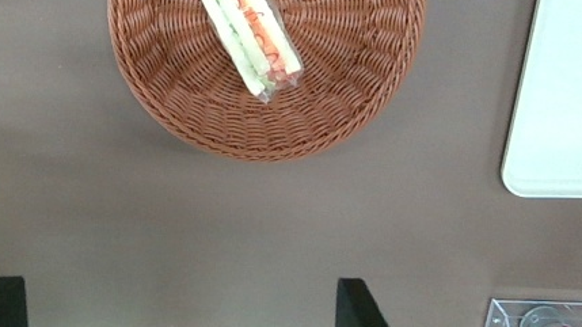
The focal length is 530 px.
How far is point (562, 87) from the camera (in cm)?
56.5
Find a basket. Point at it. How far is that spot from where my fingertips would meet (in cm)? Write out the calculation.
Where the fingertips would meet: at (185, 285), depth ≈ 16.3 cm
Basket: at (153, 56), depth ≈ 53.2 cm
Forward = object depth - fingertip depth = 53.2 - 16.3 = 36.9 cm
Right of the fingertips ≈ -5.9 cm
Down from the fingertips ≈ -11.4 cm
Distance = √(forward² + right² + down²) = √(36.9² + (-5.9)² + (-11.4)²) = 39.1 cm
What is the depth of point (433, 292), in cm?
65.3
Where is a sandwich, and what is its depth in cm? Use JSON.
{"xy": [248, 23], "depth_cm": 45.3}
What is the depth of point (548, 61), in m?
0.556
